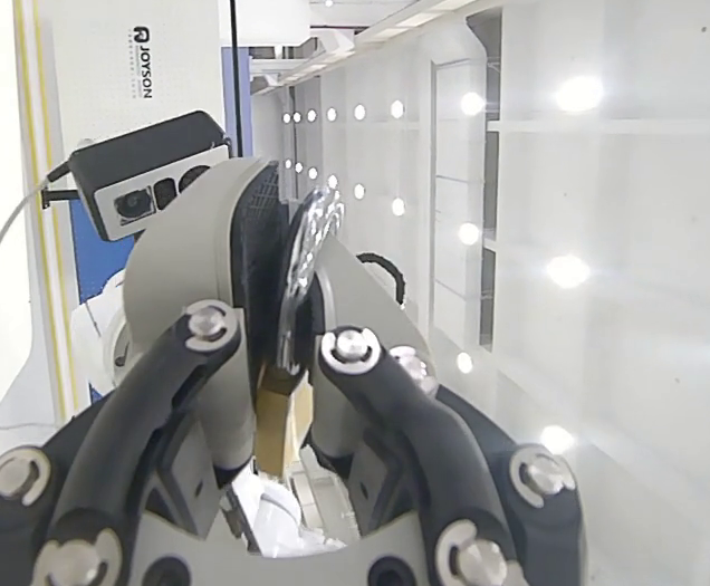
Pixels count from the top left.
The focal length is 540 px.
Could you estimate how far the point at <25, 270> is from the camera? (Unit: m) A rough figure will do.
about 0.6 metres
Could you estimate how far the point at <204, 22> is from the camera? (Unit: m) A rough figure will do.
about 2.7 metres
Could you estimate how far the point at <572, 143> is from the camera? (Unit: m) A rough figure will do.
about 4.7 metres
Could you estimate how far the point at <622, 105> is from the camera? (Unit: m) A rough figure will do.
about 4.3 metres
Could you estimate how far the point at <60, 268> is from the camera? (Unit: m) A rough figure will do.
about 3.0 metres
